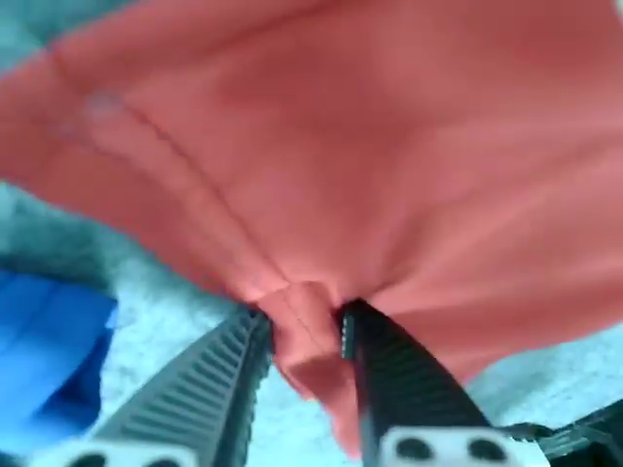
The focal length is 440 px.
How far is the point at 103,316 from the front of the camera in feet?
0.315

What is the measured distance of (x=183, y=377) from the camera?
0.095 meters

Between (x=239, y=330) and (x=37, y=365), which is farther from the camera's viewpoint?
(x=239, y=330)

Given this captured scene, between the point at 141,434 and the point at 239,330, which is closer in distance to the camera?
the point at 141,434

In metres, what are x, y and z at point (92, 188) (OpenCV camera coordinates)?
(-0.044, -0.009, 0.091)

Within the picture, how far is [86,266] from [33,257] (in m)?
0.010

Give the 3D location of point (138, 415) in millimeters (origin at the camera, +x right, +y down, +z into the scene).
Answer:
(-33, 35, 84)

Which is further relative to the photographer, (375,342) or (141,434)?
(375,342)

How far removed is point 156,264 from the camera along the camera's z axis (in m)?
0.106

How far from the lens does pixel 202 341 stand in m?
0.105

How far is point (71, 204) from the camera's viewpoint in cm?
9.0

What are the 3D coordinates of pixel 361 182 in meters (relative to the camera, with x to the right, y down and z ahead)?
(0.013, -0.013, 0.108)

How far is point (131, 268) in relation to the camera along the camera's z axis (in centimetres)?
10.5

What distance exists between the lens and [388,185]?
4.32 inches

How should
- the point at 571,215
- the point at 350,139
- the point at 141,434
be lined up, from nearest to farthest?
the point at 141,434
the point at 350,139
the point at 571,215

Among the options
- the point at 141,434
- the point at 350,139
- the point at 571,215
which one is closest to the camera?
the point at 141,434

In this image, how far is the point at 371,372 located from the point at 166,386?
44mm

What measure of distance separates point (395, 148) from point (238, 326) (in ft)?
0.192

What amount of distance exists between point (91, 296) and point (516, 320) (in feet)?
0.430

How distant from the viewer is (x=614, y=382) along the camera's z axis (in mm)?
213

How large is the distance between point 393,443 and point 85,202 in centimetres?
7.6

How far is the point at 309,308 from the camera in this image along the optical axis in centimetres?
12.3

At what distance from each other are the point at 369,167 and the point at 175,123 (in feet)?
0.149
